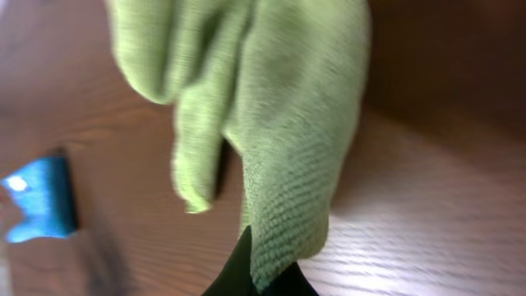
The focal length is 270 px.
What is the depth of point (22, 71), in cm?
48.6
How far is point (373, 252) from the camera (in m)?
0.151
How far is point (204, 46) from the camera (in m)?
0.176
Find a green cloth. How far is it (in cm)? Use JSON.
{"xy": [256, 62], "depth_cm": 12.4}
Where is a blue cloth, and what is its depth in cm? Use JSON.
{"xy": [37, 185], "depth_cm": 38.6}
